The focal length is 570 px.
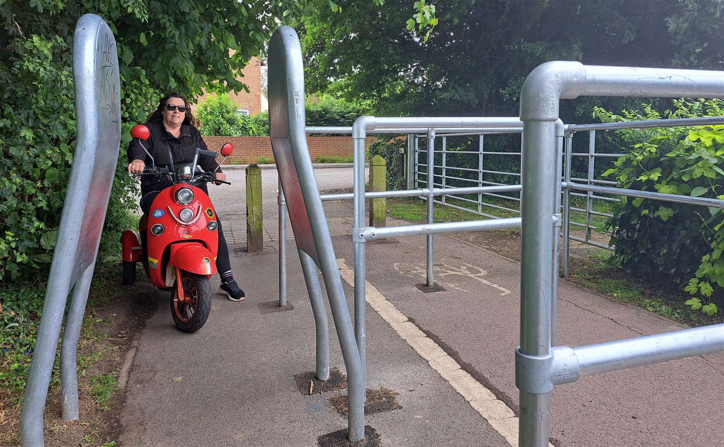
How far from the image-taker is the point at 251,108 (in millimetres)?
39406

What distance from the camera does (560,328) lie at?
416 cm

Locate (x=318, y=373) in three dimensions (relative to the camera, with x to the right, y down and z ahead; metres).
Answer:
(-0.25, 0.86, 3.31)

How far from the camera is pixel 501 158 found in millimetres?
13031

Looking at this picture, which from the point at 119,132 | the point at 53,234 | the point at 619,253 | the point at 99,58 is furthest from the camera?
the point at 619,253

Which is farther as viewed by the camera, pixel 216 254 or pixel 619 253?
pixel 619 253

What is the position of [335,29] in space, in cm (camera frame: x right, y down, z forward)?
(-61, -450, 1330)

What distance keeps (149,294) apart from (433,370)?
2.98 metres

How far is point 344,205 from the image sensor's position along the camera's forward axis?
1283 cm

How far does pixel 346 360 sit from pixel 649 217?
366 cm

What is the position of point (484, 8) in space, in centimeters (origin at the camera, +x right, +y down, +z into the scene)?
(258, -451, 1206)

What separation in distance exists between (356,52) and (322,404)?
11.5m

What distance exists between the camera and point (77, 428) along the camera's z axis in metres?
2.78

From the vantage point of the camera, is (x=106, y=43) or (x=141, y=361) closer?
(x=106, y=43)

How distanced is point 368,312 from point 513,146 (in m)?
9.57

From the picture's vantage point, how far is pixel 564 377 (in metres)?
1.03

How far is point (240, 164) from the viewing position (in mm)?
28547

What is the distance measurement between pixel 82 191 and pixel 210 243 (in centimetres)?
226

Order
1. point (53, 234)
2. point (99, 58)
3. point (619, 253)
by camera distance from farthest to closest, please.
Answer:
point (619, 253), point (53, 234), point (99, 58)

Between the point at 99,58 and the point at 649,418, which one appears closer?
the point at 99,58

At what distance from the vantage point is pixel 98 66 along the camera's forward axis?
2.12 m

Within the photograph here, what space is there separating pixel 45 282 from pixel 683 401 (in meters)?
4.63

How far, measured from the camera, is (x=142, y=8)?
14.4 feet
